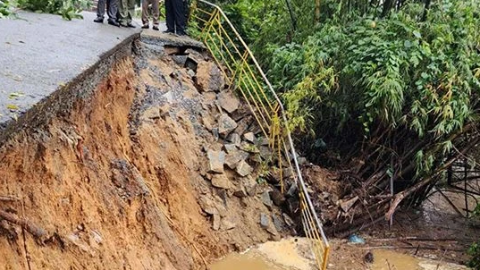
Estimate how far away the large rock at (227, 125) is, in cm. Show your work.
Opposite edges: (218, 119), (233, 131)
Physical size ≈ 26.4 cm
Apparent size = sqrt((233 - 218)^2 + (131 - 119)^2) = 19 px
Focal length ≈ 450 px
Depth = focal length * physical size / apparent size = 450 * 26.4 / 19 = 625.3 cm
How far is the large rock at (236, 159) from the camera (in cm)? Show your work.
Opposite edges: (228, 167), (245, 152)
Physical size ≈ 30.6 cm
Apparent size = sqrt((245 - 228)^2 + (167 - 152)^2) = 23 px
Depth = focal length * physical size / apparent size = 450 * 30.6 / 23 = 598.7 cm
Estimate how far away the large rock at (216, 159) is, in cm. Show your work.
Opposite edges: (215, 150), (215, 173)
Physical size ≈ 28.7 cm
Apparent size = 173 - 150 = 23 px
Depth = focal length * physical size / apparent size = 450 * 28.7 / 23 = 561.5 cm
